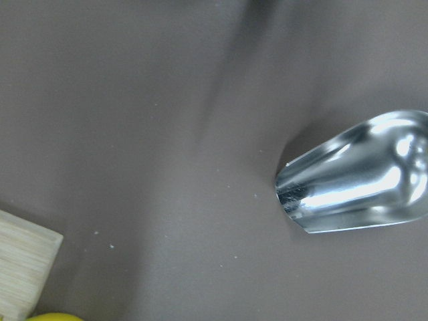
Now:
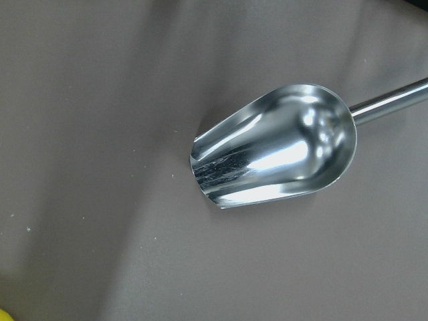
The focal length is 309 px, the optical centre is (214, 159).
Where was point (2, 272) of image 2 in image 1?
[87, 286]
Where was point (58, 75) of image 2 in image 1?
[144, 93]
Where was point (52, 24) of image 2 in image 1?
[139, 38]
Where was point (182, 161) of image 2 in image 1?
[265, 182]
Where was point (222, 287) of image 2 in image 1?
[298, 305]
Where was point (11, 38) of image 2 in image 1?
[96, 52]
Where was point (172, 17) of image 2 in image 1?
[263, 32]
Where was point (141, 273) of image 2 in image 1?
[220, 290]
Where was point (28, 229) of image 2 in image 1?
[111, 246]
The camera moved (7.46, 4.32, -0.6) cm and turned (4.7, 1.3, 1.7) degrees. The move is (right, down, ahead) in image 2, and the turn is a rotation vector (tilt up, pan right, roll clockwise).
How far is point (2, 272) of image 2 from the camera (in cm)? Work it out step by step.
Same point in image 1: (87, 286)
Lens distortion: small
Corrected for the turn = (87, 286) rotated by (-4.7, -1.3, -1.7) degrees = (78, 322)
Shift in x = 78 - 2 = 76 px
Pixels from centre = 78 - 214 = -136 px
Depth = (focal length * move right - pixels from centre * move ahead) / shift = (309 * 7.46 - (-136) * (-0.6)) / 76 = (2305.14 - 81.6) / 76 = 2223.54 / 76 = 29.3 cm
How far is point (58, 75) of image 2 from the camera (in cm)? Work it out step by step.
Same point in image 1: (144, 93)
Lens distortion: small
Corrected for the turn = (144, 93) rotated by (-4.7, -1.3, -1.7) degrees = (136, 121)
Shift in x = 136 - 58 = 78 px
Pixels from centre = 136 - 214 = -78 px
Depth = (focal length * move right - pixels from centre * move ahead) / shift = (309 * 7.46 - (-78) * (-0.6)) / 78 = (2305.14 - 46.8) / 78 = 2258.34 / 78 = 29.0 cm
